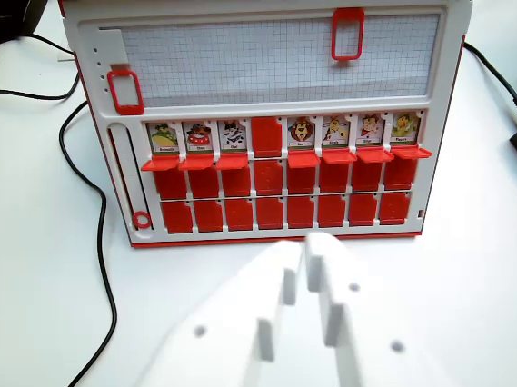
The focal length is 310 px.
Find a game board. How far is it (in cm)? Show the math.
Pixel: (275, 128)
Opposite edges: (95, 123), (444, 123)
Size in the image = 444 − 95 = 349 px
Actual size ≈ 29.9 cm
Depth = focal length × actual size ÷ size in the image = 310 × 29.9 ÷ 349 = 26.6 cm
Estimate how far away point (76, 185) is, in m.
0.355
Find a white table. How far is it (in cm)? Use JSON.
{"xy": [30, 253], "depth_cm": 32.7}
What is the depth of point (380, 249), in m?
0.331
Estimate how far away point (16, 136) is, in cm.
37.8
